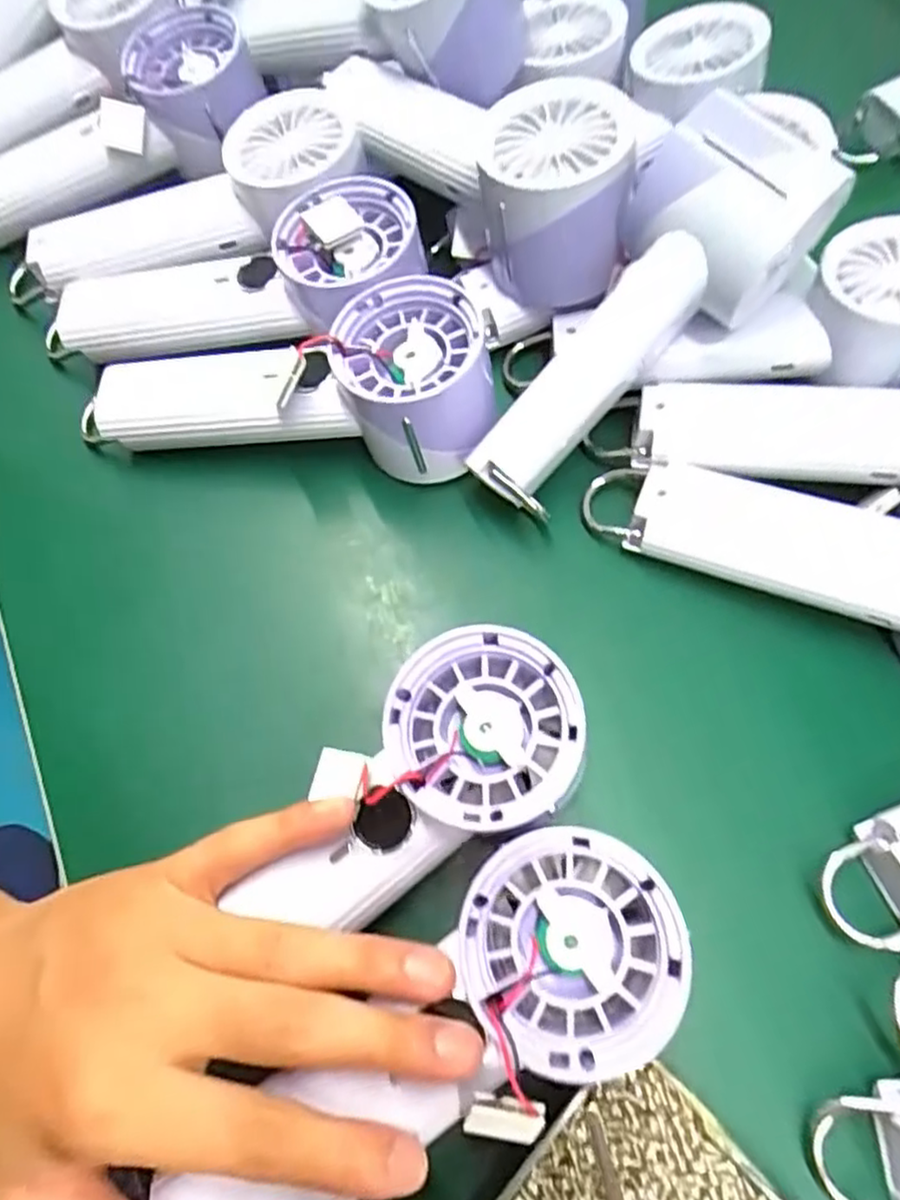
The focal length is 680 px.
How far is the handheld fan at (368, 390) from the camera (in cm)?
30.9
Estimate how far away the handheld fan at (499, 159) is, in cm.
30.5
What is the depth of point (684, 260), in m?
0.25
